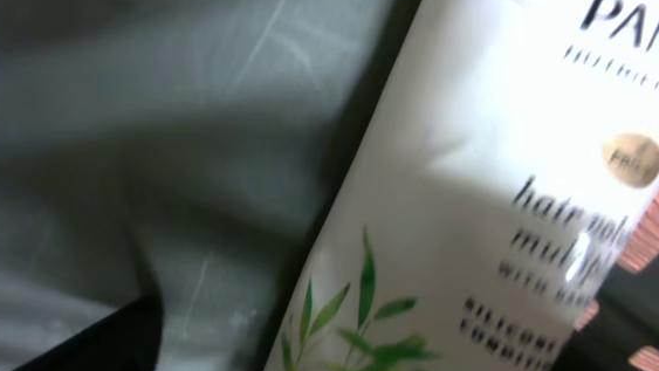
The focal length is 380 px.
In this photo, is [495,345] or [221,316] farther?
[221,316]

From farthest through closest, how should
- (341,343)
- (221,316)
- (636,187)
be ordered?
(221,316) → (341,343) → (636,187)

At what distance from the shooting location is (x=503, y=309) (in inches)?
2.47

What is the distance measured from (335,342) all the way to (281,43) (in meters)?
0.062

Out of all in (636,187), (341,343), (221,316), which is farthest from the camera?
(221,316)

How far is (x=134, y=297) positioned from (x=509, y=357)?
83 millimetres

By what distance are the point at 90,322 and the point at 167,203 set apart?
0.130 feet

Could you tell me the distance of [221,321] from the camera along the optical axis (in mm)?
102

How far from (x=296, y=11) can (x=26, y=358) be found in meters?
0.106

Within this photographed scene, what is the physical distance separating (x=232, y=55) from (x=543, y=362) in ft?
0.256

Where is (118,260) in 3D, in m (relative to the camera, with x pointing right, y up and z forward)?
(-0.048, -0.017, 0.086)

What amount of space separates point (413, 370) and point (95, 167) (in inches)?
2.87

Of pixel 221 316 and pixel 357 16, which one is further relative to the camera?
pixel 221 316

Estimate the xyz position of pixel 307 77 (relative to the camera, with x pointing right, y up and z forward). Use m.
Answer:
(-0.004, 0.022, 0.076)

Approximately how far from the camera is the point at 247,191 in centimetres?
8.5

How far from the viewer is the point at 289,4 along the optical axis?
0.226 feet

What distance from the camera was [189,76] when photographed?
7.1 centimetres

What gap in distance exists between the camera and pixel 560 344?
6.5 cm

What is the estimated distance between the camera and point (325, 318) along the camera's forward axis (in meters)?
0.083

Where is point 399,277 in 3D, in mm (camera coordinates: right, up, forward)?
(13, -17, 71)

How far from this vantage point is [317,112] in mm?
80

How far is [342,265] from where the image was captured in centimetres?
8.0
